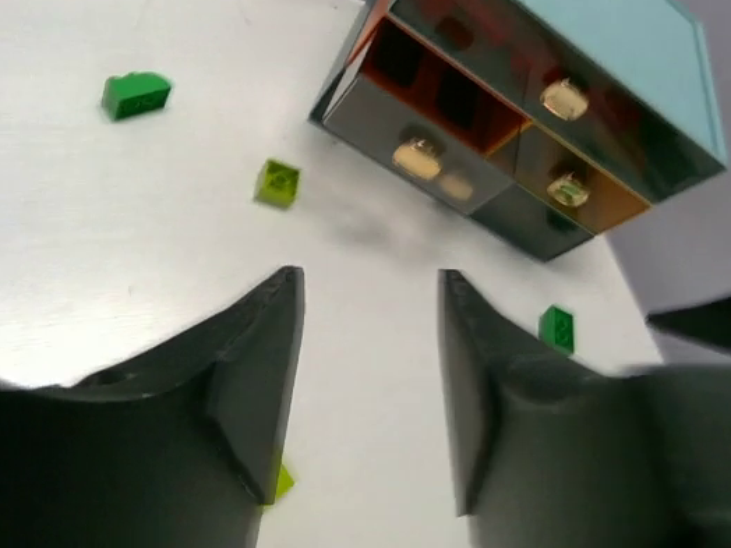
fingertips to the left of the green lego at (134, 94)?
no
Taking the green lego at (134, 94) as the fixed target, in which direction, right or left, must the drawer at (368, 116) travel within the frame?
left
